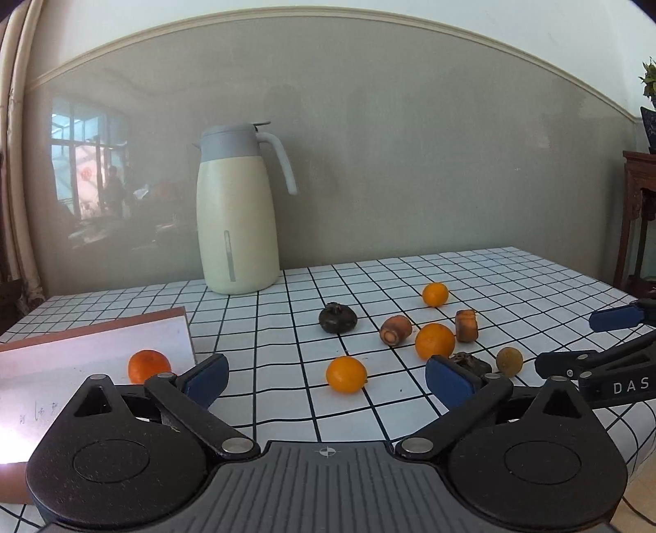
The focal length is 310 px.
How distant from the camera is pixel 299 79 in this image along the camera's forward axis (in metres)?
0.505

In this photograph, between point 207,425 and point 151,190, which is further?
point 151,190

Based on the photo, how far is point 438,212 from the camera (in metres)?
0.640

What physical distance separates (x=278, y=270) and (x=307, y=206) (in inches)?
6.00

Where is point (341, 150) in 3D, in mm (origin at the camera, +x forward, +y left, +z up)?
(566, -26, 262)

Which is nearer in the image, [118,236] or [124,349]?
[124,349]

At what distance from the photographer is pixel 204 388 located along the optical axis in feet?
0.359

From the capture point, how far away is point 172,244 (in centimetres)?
56.0

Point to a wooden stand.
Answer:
(625, 222)

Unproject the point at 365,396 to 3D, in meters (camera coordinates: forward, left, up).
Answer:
(0.244, -0.031, -0.094)

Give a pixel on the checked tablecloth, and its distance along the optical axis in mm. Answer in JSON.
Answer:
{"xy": [513, 279], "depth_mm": 472}

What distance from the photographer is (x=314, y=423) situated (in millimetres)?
216

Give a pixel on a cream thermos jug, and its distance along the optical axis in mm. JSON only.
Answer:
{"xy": [236, 213], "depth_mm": 437}

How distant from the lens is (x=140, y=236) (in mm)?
541

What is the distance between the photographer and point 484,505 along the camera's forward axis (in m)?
0.039

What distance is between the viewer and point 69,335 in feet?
0.846

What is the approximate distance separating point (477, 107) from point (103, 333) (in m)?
0.831

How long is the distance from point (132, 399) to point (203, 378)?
0.034 metres

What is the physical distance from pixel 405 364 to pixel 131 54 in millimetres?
760

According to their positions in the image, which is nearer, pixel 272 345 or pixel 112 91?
pixel 272 345
